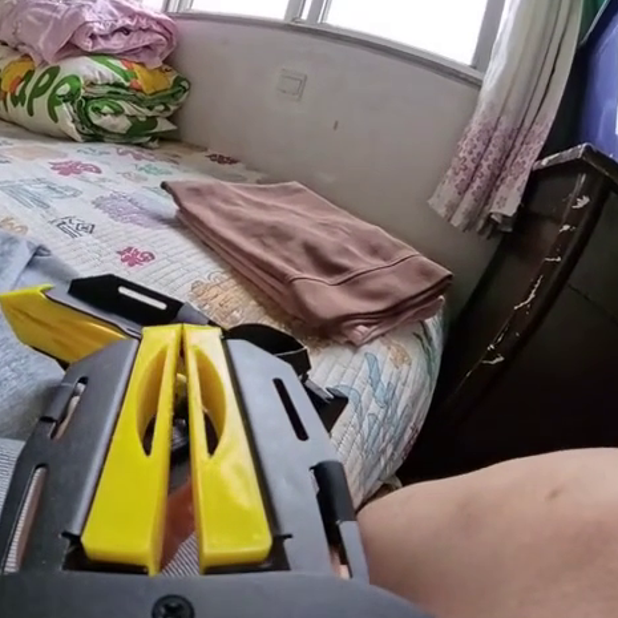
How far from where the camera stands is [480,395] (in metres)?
0.615

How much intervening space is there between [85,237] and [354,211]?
987mm

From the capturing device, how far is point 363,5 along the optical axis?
1256 millimetres

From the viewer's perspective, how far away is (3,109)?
3.165ft

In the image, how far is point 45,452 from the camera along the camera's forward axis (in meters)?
0.063

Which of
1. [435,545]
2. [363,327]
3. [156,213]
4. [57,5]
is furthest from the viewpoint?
[57,5]

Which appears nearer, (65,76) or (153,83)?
(65,76)

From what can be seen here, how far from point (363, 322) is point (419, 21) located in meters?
1.362

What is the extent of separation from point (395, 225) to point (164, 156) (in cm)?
82.1

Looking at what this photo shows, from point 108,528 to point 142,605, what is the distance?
0.019 meters

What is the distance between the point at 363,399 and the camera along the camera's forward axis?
0.413 meters

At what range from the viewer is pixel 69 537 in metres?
0.051

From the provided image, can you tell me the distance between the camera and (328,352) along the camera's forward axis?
451 millimetres

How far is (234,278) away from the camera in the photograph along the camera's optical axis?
517 millimetres

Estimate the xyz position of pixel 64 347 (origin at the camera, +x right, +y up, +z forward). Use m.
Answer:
(-0.141, -0.023, 0.185)

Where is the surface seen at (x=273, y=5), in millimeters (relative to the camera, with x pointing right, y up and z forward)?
(-51, 1347, 1375)

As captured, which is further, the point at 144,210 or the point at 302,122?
the point at 302,122

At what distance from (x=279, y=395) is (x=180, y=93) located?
5.339ft

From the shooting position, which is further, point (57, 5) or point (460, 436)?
point (57, 5)

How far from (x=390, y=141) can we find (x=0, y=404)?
1257mm

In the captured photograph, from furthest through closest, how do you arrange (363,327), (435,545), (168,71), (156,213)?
1. (168,71)
2. (156,213)
3. (363,327)
4. (435,545)

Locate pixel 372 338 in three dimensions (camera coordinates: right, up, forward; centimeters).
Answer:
(8.9, -3.9, 52.5)

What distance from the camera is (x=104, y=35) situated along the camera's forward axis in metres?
0.972
